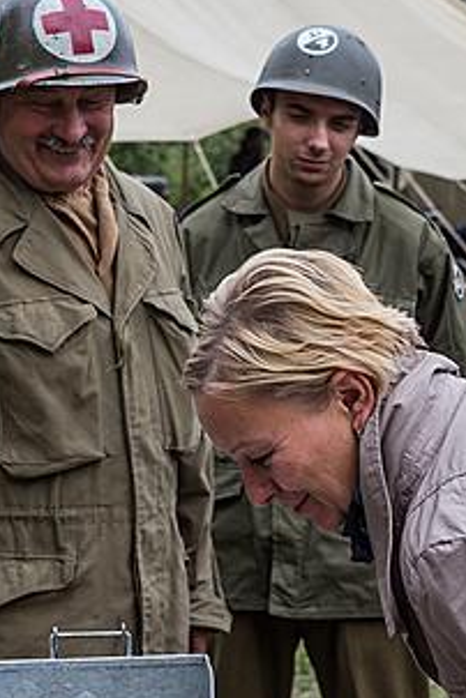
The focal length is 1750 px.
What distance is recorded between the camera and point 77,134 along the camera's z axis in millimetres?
2759

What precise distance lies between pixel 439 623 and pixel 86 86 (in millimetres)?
1297

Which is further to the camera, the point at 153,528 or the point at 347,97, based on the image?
the point at 347,97

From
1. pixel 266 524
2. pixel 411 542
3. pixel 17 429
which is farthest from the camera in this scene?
pixel 266 524

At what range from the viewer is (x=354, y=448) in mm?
1857

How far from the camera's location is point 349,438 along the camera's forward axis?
1.86m

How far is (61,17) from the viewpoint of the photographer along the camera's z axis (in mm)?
2727

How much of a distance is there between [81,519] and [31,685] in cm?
65

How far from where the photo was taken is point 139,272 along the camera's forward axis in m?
2.88

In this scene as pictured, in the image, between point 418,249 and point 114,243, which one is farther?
point 418,249

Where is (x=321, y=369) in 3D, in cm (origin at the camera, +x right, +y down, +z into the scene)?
(9, 2, 183)

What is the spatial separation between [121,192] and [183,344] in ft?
1.00

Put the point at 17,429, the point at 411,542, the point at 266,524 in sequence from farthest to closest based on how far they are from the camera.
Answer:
the point at 266,524, the point at 17,429, the point at 411,542

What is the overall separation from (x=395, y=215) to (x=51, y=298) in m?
1.11

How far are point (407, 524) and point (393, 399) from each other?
15 cm

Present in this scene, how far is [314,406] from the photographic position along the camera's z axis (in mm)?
1848

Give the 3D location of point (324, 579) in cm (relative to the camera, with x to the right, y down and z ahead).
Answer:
(18, 46, 349)

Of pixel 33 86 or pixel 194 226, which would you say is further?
pixel 194 226

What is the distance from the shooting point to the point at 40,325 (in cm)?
271

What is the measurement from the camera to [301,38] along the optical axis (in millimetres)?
3631

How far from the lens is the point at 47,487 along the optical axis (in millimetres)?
2720

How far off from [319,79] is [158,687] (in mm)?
1751

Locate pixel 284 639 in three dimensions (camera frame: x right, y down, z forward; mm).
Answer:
(107, 598, 3626)
